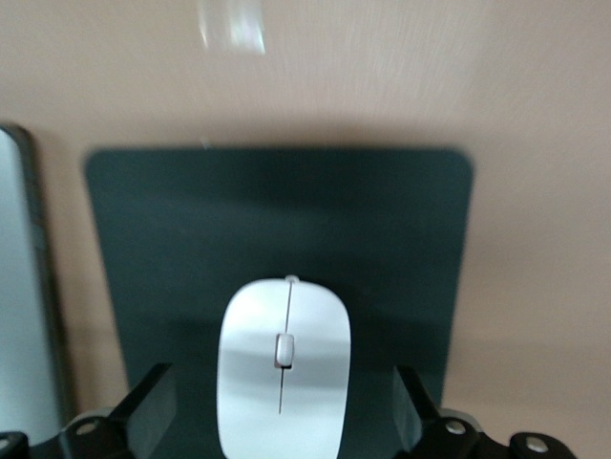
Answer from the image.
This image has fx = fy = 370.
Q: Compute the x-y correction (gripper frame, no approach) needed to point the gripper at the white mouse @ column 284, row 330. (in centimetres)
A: left 0.0 centimetres, up 1.8 centimetres
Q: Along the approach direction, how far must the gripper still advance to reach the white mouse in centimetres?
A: approximately 0.5 centimetres
